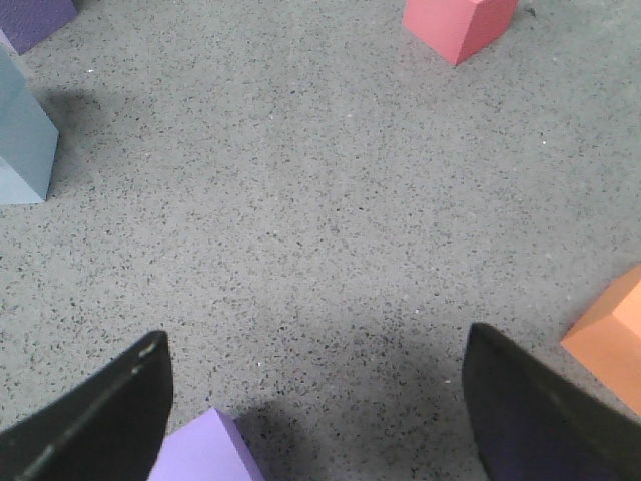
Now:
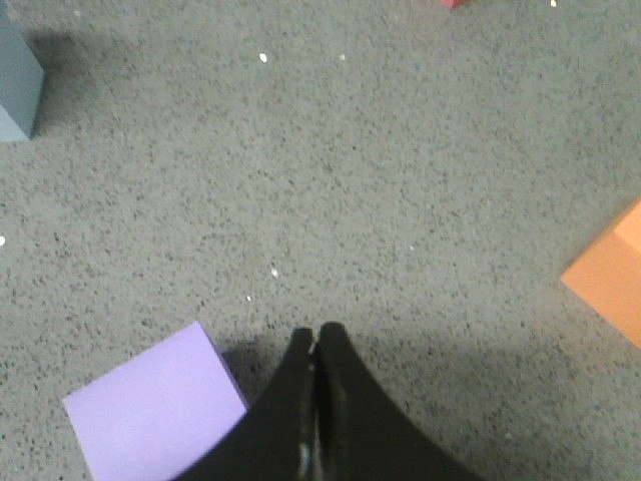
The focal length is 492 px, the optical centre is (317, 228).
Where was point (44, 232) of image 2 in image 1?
[61, 297]
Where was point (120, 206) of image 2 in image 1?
[134, 270]
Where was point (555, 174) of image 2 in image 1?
[555, 236]
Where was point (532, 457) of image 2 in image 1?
out of view
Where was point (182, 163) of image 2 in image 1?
[194, 226]
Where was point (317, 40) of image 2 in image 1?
[324, 98]
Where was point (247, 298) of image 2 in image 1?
[258, 363]
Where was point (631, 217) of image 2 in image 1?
[629, 297]
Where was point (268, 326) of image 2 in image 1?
[278, 392]
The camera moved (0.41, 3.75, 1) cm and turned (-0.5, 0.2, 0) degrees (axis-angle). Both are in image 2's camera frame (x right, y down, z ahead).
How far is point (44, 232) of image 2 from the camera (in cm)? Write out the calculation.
In image 1: (61, 297)
Lens distortion: small
With the camera's turn undone = (61, 297) rotated by (0.5, -0.2, 0) degrees = (59, 293)
Parallax in y = 293 - 232 = 61 px
Pixels from centre = 293 - 228 = 65 px
Depth = (focal length × move down - pixels from centre × move ahead) / parallax = (492 × 3.75 - 65 × 1) / 61 = (1845 - 65) / 61 = 1780 / 61 = 29.2 cm
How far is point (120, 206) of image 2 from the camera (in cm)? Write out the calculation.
In image 1: (134, 270)
Lens distortion: small
With the camera's turn undone = (134, 270) rotated by (0.5, -0.2, 0) degrees = (132, 266)
Parallax in y = 266 - 206 = 60 px
Pixels from centre = 266 - 228 = 38 px
Depth = (focal length × move down - pixels from centre × move ahead) / parallax = (492 × 3.75 - 38 × 1) / 60 = (1845 - 38) / 60 = 1807 / 60 = 30.1 cm
